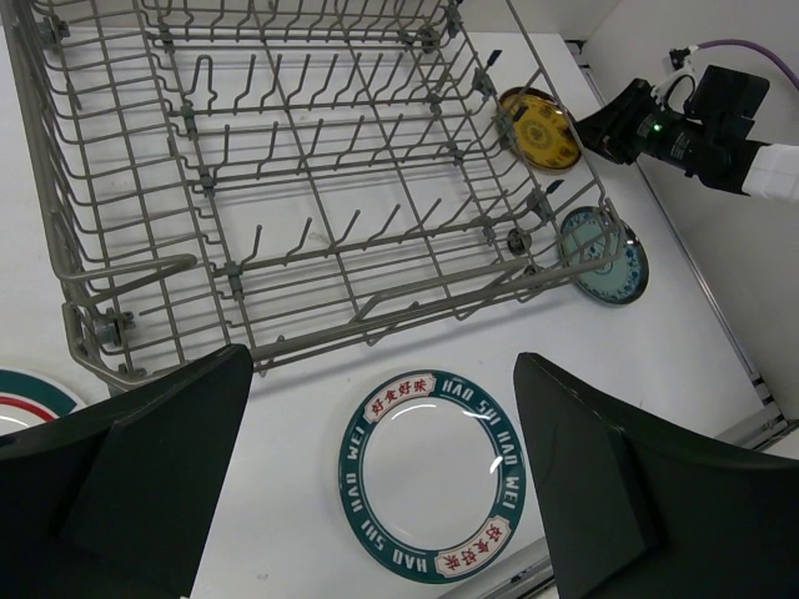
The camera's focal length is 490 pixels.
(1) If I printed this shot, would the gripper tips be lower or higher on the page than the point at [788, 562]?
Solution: In the shot, the gripper tips appear higher than the point at [788, 562].
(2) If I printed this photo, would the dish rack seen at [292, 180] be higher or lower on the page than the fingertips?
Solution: In the photo, the dish rack seen at [292, 180] appears higher than the fingertips.
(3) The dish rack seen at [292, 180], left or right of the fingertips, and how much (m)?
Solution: From here, 0.117 metres left.
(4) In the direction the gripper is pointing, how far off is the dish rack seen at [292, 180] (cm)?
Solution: The dish rack seen at [292, 180] is 37.4 centimetres ahead.
